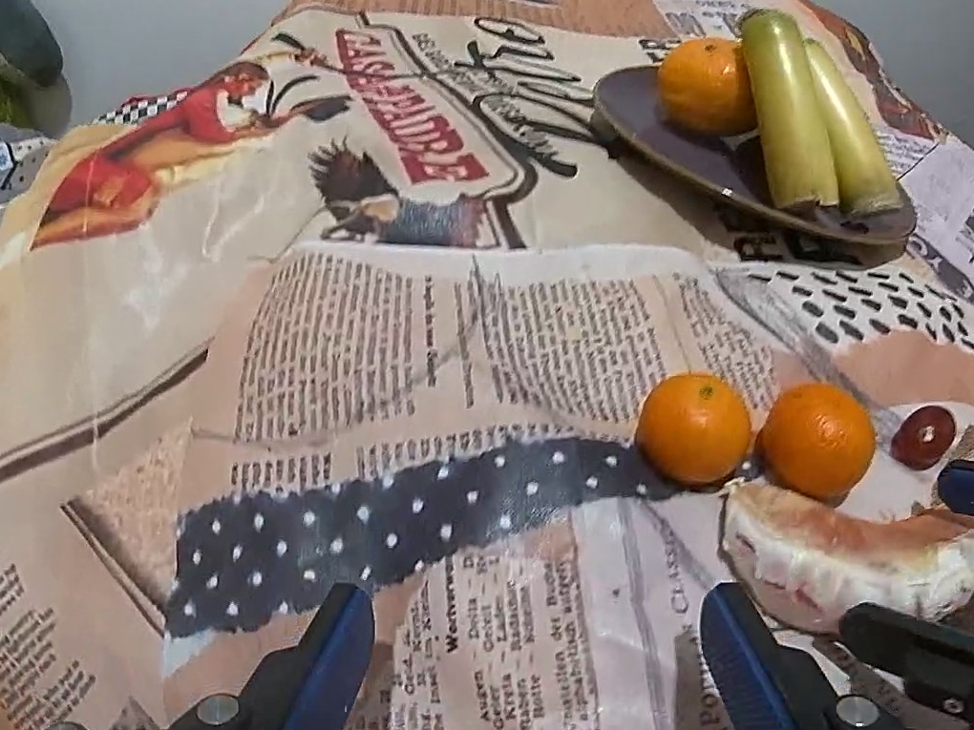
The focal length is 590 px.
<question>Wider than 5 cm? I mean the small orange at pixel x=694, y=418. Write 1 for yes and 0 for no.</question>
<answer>0</answer>
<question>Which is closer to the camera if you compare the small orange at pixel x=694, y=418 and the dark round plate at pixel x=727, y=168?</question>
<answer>small orange</answer>
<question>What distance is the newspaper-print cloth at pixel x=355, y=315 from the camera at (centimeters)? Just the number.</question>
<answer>19.5</answer>
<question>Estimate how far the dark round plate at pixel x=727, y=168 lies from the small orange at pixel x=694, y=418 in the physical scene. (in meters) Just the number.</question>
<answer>0.190</answer>
